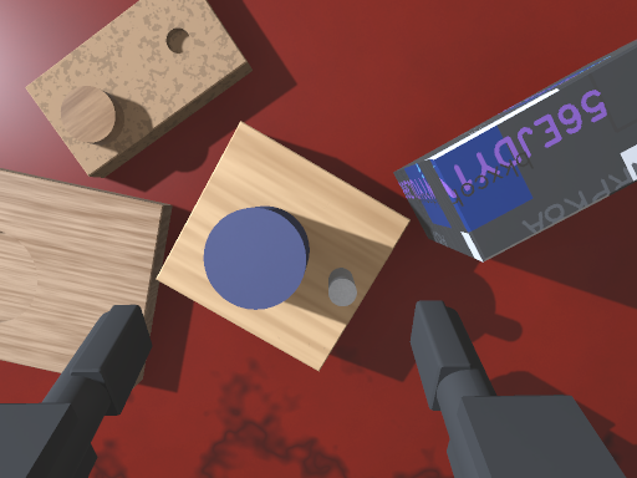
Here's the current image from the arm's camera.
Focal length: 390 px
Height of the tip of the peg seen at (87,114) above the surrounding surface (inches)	0.3 inches
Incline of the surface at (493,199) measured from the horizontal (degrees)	0 degrees
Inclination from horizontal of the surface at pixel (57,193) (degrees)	0 degrees
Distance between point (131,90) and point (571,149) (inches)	6.4 inches
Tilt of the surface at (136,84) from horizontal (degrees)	0 degrees
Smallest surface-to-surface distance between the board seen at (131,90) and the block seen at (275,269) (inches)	0.8 inches
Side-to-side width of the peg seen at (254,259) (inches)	1.4 inches
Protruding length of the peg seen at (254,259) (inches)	0.9 inches
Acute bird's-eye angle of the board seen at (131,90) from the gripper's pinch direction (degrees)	33 degrees
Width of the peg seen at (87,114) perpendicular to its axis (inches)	0.9 inches
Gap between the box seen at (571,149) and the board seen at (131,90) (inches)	3.0 inches
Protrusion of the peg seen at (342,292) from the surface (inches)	0.8 inches
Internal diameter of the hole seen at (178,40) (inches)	0.4 inches
